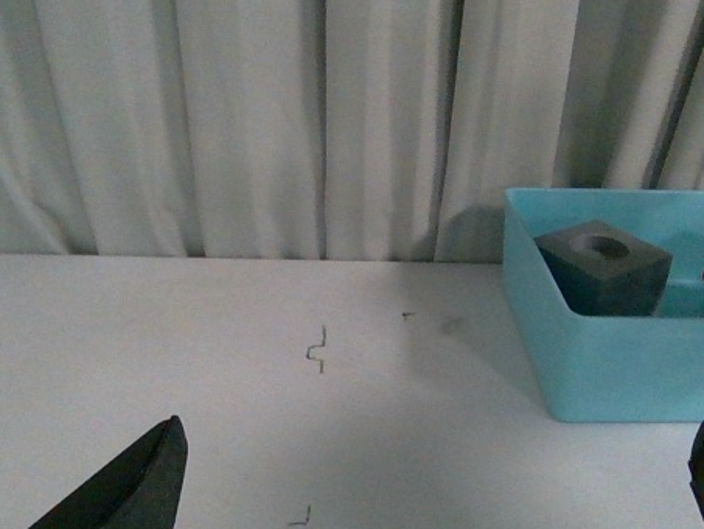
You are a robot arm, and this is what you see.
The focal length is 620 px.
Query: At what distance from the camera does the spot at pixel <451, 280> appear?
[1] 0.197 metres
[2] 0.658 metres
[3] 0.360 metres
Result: [2]
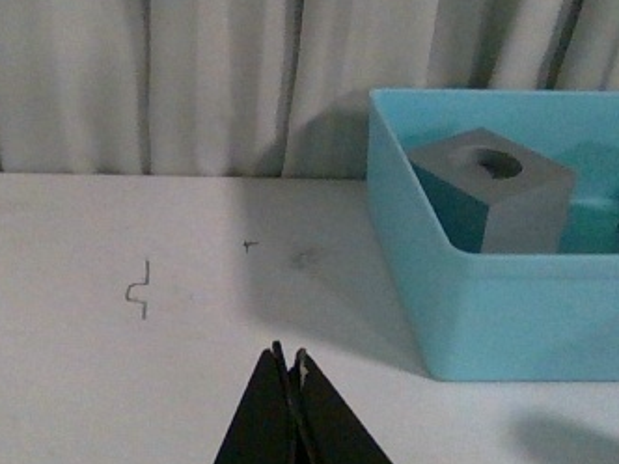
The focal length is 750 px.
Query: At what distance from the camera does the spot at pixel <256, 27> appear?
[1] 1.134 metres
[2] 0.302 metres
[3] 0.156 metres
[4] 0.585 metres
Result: [4]
